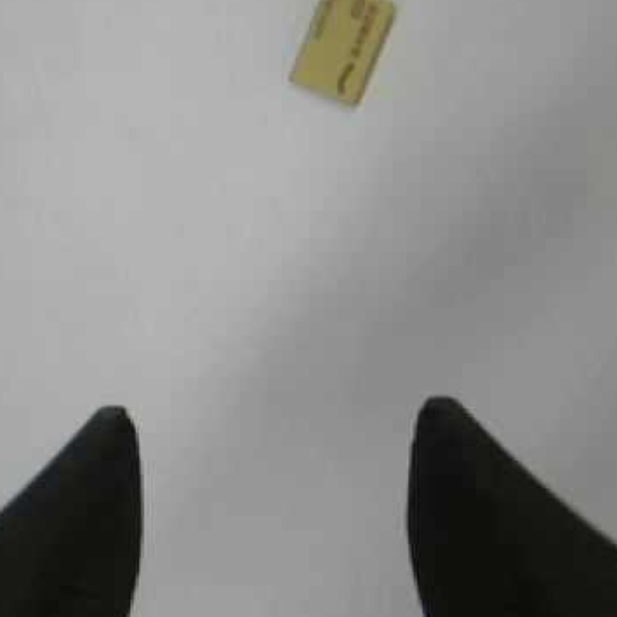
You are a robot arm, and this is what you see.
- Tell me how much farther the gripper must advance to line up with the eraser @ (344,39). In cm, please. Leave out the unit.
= 15.4
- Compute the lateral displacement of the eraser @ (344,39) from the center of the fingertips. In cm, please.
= right: 2.3
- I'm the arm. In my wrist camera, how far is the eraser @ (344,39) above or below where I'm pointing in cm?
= up: 3.7
